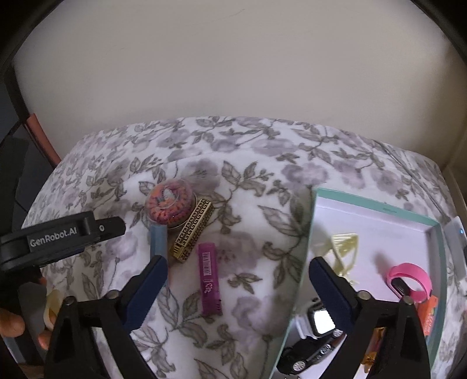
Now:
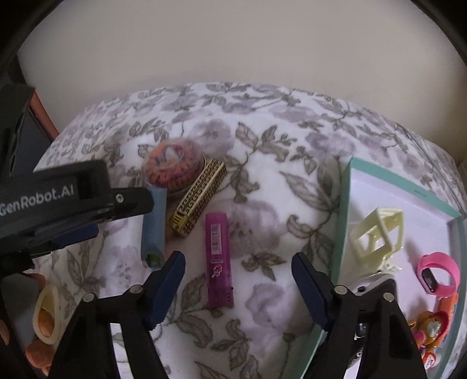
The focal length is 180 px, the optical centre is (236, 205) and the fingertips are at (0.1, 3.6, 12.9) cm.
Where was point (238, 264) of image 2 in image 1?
[225, 282]
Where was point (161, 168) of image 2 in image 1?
[161, 208]
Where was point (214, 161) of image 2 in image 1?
[203, 201]
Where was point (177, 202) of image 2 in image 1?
[176, 236]
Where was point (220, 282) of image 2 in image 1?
[211, 296]
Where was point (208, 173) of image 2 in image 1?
[199, 211]
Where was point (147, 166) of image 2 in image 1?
[149, 205]
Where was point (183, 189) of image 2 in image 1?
[180, 224]
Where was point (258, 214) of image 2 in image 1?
[240, 242]
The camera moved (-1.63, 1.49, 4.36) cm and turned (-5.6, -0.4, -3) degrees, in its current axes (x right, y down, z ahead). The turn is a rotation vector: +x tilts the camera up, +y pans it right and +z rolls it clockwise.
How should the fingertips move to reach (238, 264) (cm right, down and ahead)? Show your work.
Match in image 1: (225, 282)
Lens distortion: too large to triangulate
Estimated depth ≈ 14.4 cm
Right of the camera ≈ 0.2 cm
Down from the camera ≈ 4.9 cm
Offset = (right, down, depth) − fingertips = (0.2, 4.9, 14.4) − (0.1, 3.6, 12.9) = (0.1, 1.3, 1.5) cm
Between the fingers? maybe
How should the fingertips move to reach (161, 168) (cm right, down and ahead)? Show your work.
Match in image 1: (161, 208)
Lens distortion: too large to triangulate
Estimated depth ≈ 17.2 cm
Right of the camera ≈ -7.8 cm
Down from the camera ≈ -3.8 cm
Offset = (right, down, depth) − fingertips = (-7.8, -3.8, 17.2) − (0.1, 3.6, 12.9) = (-7.9, -7.4, 4.3) cm
Between the fingers? no
